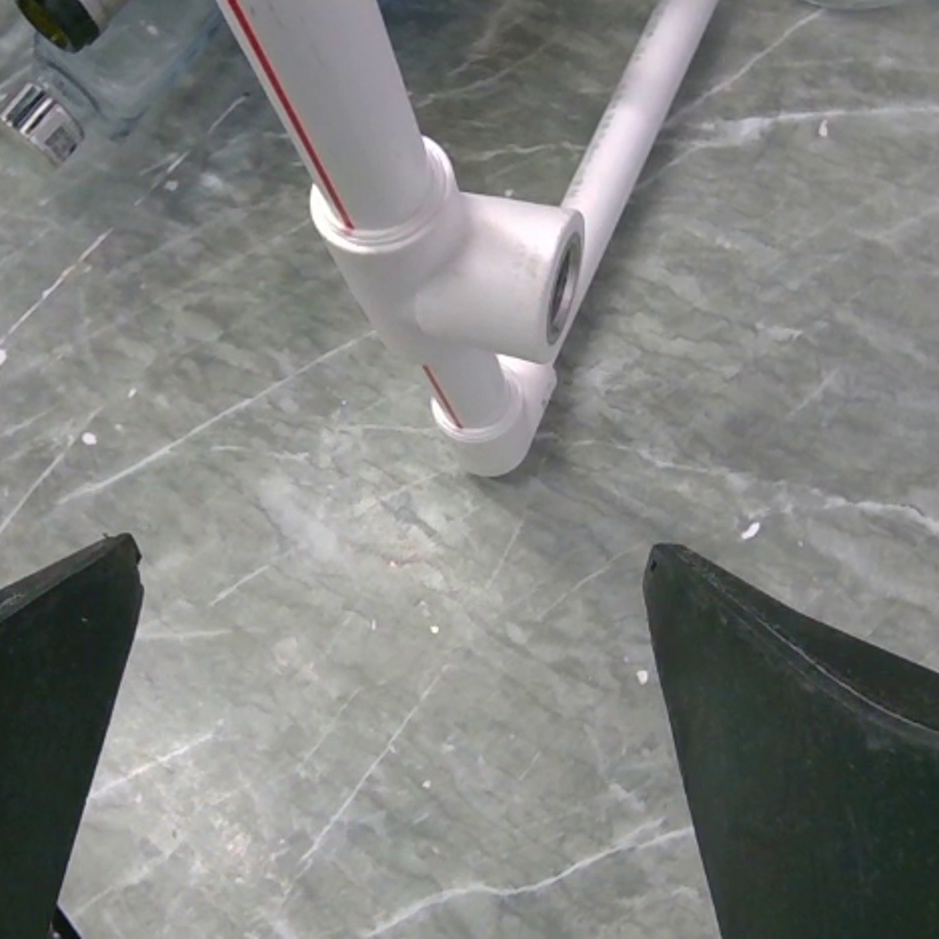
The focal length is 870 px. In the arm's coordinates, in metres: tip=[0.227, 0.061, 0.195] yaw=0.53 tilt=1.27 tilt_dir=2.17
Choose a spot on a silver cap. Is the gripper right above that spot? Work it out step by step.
Silver cap: pixel (35, 117)
Where the gripper would land: (519, 695)
Gap right in the image ≈ -0.192 m
Gap up in the image ≈ 0.238 m
Image right, in the arm's axes = (cos(yaw), sin(yaw)) = (cos(0.53), sin(0.53)) = (0.863, 0.506)
Image up, in the arm's axes = (-sin(yaw), cos(yaw)) = (-0.506, 0.863)
Move = gap right × image right + gap up × image up = -0.192 × (0.863, 0.506) + 0.238 × (-0.506, 0.863) = (-0.286, 0.108) m
Target = tip + move = (0.227, 0.061) + (-0.286, 0.108) = (-0.059, 0.169) m
Length of the move = √((-0.286)² + 0.108²) = 0.306 m
Lined up (within 0.02 m)? 0.306 ≥ 0.02, so no
